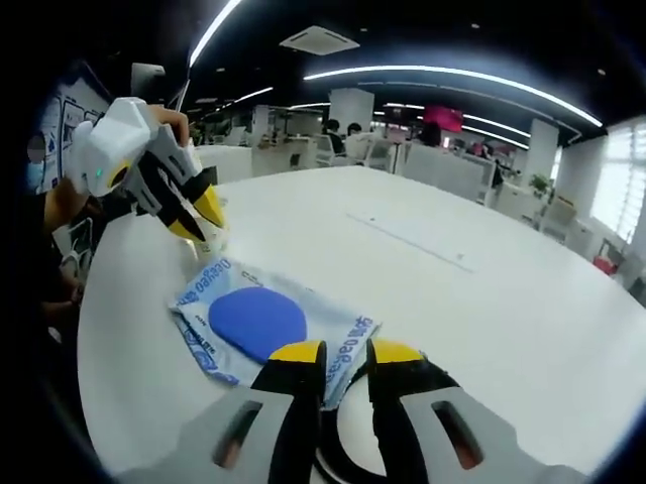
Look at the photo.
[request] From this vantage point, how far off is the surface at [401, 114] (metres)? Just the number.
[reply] 3.059
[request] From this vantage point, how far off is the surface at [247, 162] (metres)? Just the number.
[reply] 1.834
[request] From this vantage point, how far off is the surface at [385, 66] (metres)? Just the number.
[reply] 2.928
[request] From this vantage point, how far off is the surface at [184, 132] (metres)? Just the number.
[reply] 0.150
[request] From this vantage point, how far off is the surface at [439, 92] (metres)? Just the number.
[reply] 3.614
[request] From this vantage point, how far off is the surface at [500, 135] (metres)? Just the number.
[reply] 3.568
